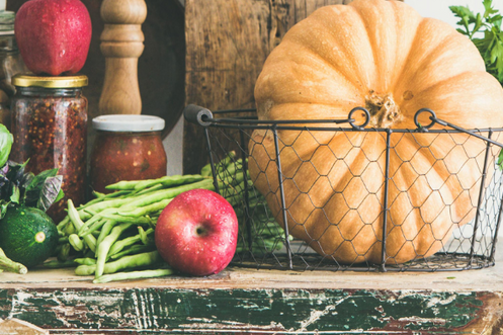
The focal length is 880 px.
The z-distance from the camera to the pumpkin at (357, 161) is 76.0 centimeters.
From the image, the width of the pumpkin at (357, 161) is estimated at 22.9 centimeters.
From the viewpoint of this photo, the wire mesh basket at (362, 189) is 75.8 centimeters away.
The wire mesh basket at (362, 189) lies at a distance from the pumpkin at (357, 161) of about 2.5 centimeters.
